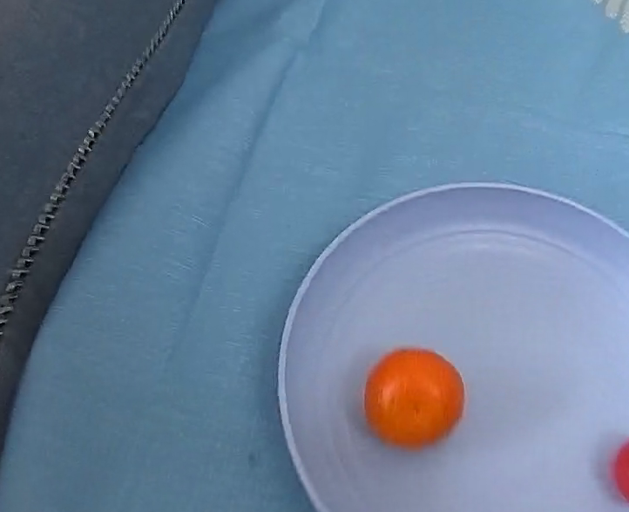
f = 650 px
Q: quick check: the surface at column 175, row 383 or the surface at column 435, row 161 closer to cam?
A: the surface at column 175, row 383
Q: The surface at column 387, row 146 and the surface at column 240, row 460: which one is nearer to the camera?
A: the surface at column 240, row 460
Q: Is the surface at column 628, row 29 nearer the camera than the surface at column 484, row 444, or is it the reverse?
A: the surface at column 484, row 444
Q: Give me the range from the camera to the surface at column 251, row 164.
A: roughly 330 mm
Q: I'm wondering how far the surface at column 175, row 383 is from the surface at column 628, row 29.
A: roughly 393 mm
